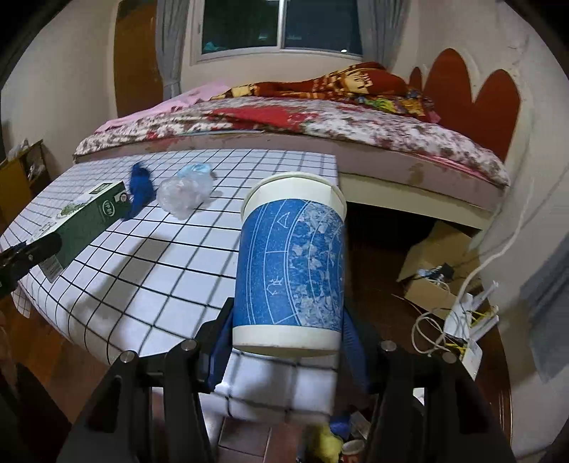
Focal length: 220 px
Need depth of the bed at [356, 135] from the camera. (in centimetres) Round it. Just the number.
52
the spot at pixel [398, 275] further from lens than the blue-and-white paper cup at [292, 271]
yes
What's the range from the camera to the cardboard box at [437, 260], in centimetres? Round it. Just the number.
77
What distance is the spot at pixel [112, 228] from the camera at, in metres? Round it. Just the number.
0.28
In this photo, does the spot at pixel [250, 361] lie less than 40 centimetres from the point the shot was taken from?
yes
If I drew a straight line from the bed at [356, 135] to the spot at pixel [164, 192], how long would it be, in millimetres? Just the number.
488
